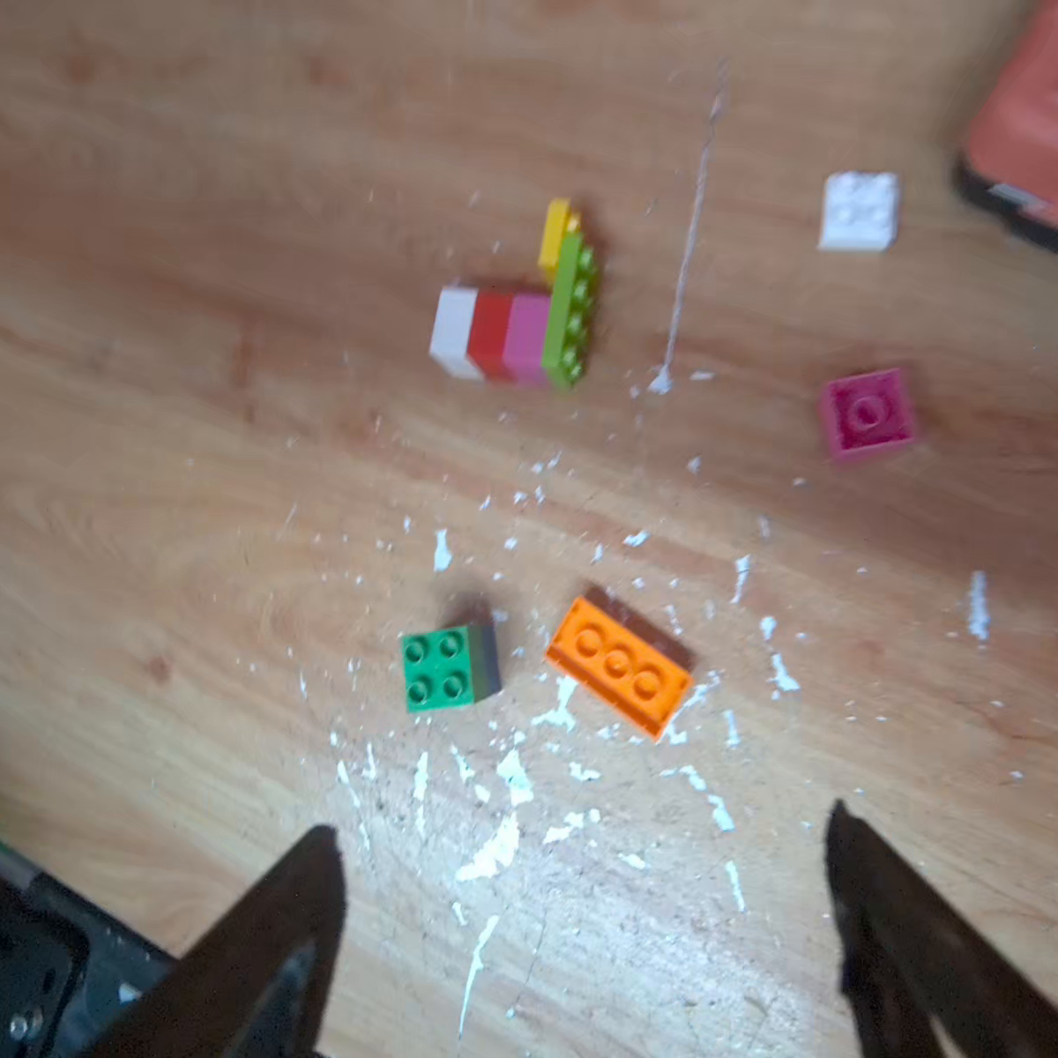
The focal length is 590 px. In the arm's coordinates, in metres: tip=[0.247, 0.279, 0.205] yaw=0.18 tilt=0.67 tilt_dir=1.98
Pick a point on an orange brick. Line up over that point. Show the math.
Orange brick: at (618, 664)
Going straight down, the gripper lands at: (660, 712)
Error right in the image ≈ -0.020 m
Error up in the image ≈ 0.021 m
Image right, in the arm's axes = (cos(yaw), sin(yaw)) = (cos(0.18), sin(0.18)) = (0.984, 0.179)
Image up, in the arm's axes = (-sin(yaw), cos(yaw)) = (-0.179, 0.984)
Move = error right × image right + error up × image up = -0.020 × (0.984, 0.179) + 0.021 × (-0.179, 0.984) = (-0.023, 0.017) m
Goal = tip + move = (0.247, 0.279) + (-0.023, 0.017) = (0.224, 0.296) m
Distance to move = √((-0.023)² + 0.017²) = 0.029 m
Lined up already (within 0.02 m)? 0.029 ≥ 0.02, so no
